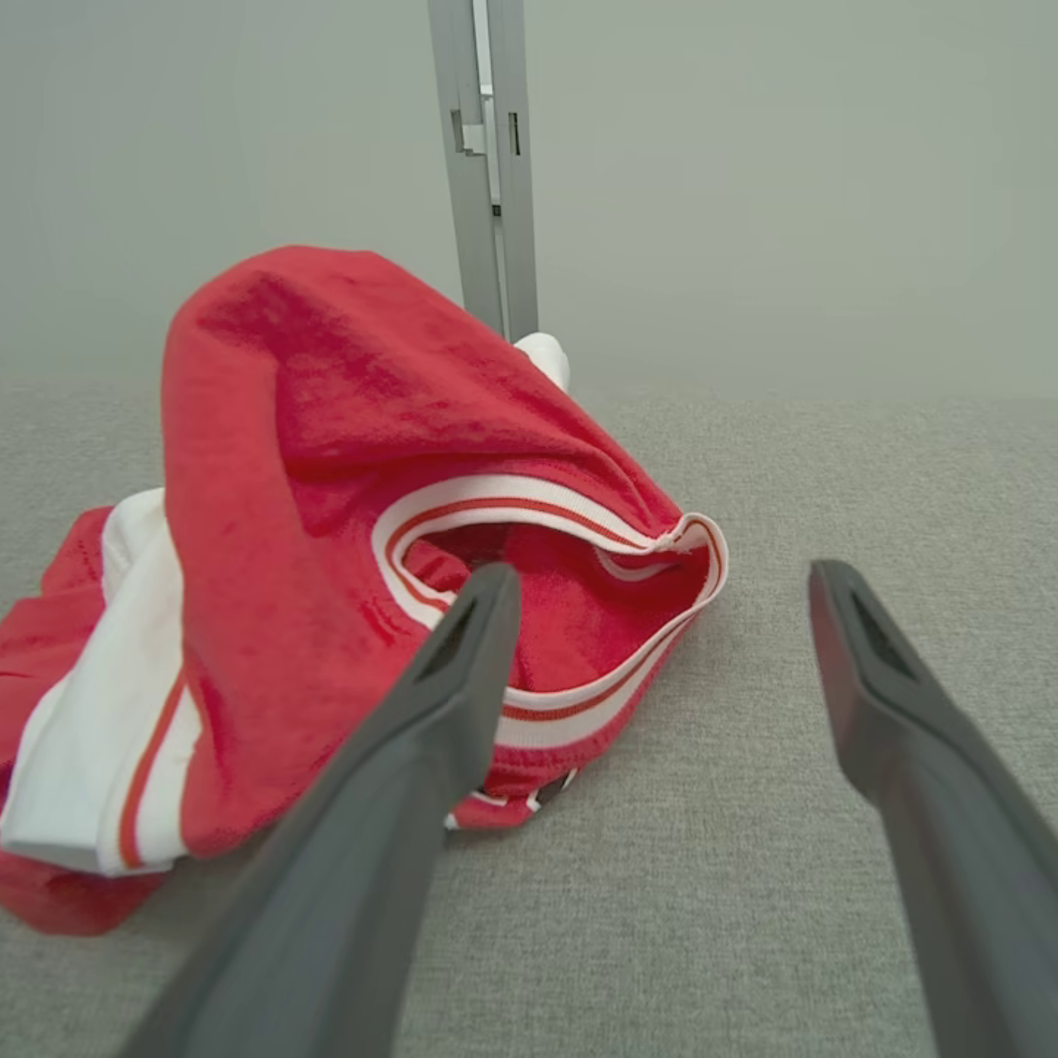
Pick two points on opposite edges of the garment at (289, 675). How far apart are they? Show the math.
True size ≈ 18.9 cm
Edges: (113, 925), (519, 352)
Size in pixels = √((519 − 113)² + (925 − 352)²) = 702 px
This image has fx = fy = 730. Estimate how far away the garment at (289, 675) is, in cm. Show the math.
Distance from the camera = focal length × true size ÷ size in pixels = 730 × 18.9 ÷ 702 = 19.7 cm
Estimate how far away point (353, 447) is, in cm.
19.8
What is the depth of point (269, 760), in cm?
14.1
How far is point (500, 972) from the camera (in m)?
0.17
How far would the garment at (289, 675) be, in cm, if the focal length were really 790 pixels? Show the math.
Distance from the camera = focal length × true size ÷ size in pixels = 790 × 18.9 ÷ 702 = 21.3 cm
